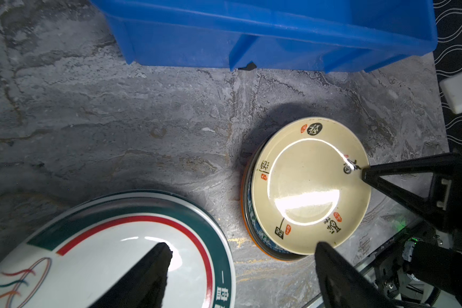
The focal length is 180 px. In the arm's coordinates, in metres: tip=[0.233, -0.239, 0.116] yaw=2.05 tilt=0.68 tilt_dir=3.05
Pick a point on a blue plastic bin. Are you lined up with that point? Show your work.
Blue plastic bin: at (328, 36)
Where the gripper would land, going straight down: (205, 216)
Offset right in the picture ≈ 0.082 m
Offset up in the picture ≈ 0.143 m
Picture right, in the arm's axes = (cos(yaw), sin(yaw)) = (cos(2.05), sin(2.05)) = (-0.461, 0.887)
Picture up, in the arm's axes = (-sin(yaw), cos(yaw)) = (-0.887, -0.461)
Move = offset right × picture right + offset up × picture up = 0.082 × (-0.461, 0.887) + 0.143 × (-0.887, -0.461) = (-0.165, 0.007) m
Target = tip + move = (0.233, -0.239) + (-0.165, 0.007) = (0.068, -0.232) m
Distance to move = √((-0.165)² + 0.007²) = 0.165 m
Lined up (within 0.02 m)? 0.165 ≥ 0.02, so no
